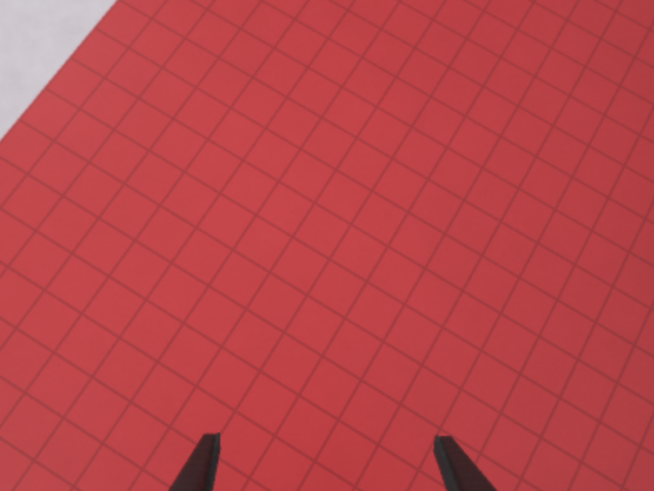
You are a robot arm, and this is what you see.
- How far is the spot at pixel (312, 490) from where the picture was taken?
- About 245 mm.
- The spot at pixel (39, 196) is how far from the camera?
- About 269 mm.
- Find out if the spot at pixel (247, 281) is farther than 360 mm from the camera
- No.
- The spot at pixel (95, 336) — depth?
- About 254 mm.
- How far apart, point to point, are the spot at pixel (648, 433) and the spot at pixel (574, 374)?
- About 40 mm.
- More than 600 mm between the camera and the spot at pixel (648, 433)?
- No.
